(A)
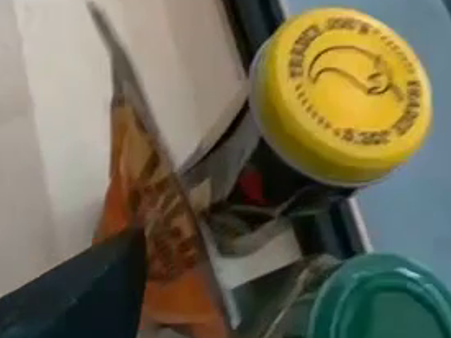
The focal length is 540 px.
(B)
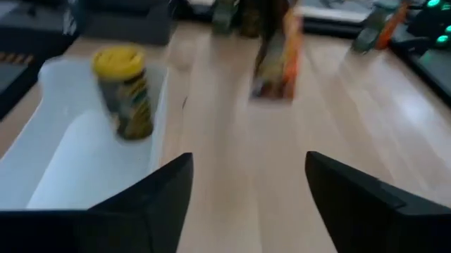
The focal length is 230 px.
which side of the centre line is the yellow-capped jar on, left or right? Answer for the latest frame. left
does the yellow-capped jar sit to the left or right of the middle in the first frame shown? right
